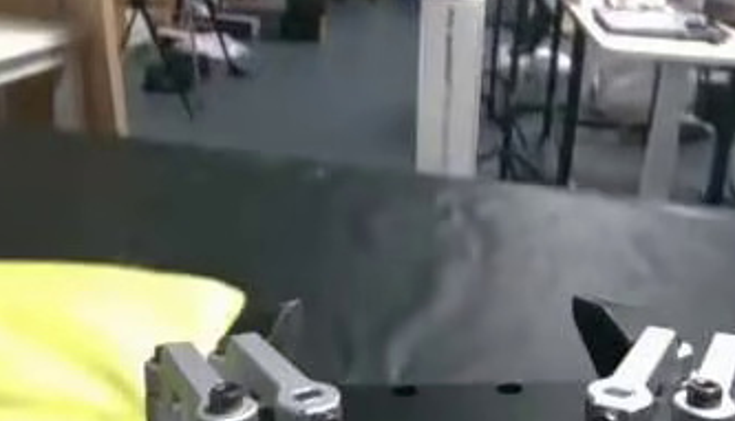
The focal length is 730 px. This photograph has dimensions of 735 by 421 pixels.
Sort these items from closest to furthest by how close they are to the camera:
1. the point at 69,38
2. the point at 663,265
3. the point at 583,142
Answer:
the point at 663,265 < the point at 69,38 < the point at 583,142

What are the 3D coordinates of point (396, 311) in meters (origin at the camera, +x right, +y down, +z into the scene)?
(0.019, 0.065, 0.480)

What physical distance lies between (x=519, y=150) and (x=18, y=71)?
7.619 feet

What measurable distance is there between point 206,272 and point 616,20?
1.31 m

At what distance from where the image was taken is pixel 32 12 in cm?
162.1

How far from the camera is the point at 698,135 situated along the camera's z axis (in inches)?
136.16

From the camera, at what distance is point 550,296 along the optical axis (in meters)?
0.50

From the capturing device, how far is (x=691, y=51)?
1316mm

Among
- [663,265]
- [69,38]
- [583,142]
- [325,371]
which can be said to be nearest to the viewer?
[325,371]

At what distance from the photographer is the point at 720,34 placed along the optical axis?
4.576 ft

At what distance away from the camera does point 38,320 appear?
0.38 metres

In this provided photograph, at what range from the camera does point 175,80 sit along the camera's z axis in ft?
11.99

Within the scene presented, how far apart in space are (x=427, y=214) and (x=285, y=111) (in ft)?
9.94

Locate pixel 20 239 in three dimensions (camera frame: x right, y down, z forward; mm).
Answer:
(-254, 20, 556)

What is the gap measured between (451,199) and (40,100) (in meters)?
1.04

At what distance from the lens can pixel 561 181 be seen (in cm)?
232.0

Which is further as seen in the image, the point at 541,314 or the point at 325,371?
the point at 541,314

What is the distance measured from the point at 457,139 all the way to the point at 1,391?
1049mm

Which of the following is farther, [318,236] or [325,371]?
[318,236]

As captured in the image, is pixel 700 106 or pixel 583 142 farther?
pixel 700 106

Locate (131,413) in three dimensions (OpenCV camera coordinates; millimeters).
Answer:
(-105, 90, 343)

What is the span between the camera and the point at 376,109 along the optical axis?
366.7cm

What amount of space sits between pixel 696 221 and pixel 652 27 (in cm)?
98.2
